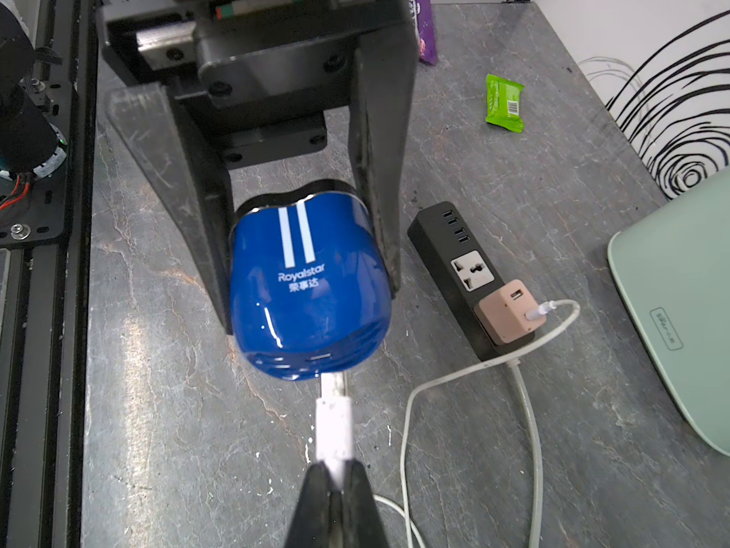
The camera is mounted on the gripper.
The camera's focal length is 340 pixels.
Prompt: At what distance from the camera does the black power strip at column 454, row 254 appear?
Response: 360mm

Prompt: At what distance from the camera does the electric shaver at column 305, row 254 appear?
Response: 107mm

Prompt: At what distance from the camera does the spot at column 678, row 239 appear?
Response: 349mm

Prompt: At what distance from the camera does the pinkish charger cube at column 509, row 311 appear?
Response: 294mm

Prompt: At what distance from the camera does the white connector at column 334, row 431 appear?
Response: 90mm

